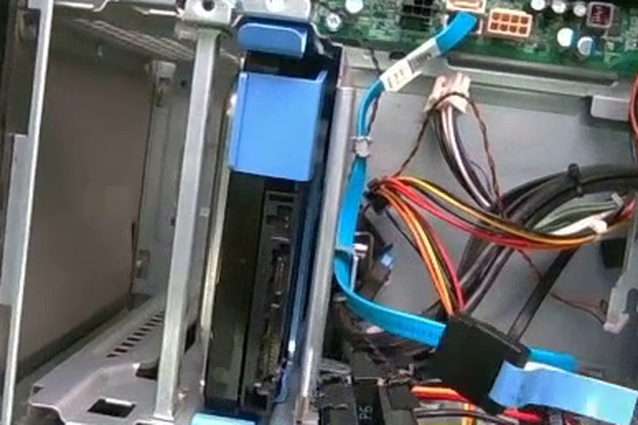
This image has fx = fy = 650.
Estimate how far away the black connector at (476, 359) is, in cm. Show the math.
True size ≈ 1.8 cm
Edge pixels: (459, 392), (493, 328)
Size in the image = √((493 − 459)² + (392 − 328)²) = 72 px
Distance from the camera = focal length × true size ÷ size in the image = 650 × 1.8 ÷ 72 = 16.2 cm
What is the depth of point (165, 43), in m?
0.252
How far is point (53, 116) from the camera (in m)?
0.221
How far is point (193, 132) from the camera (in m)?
0.175
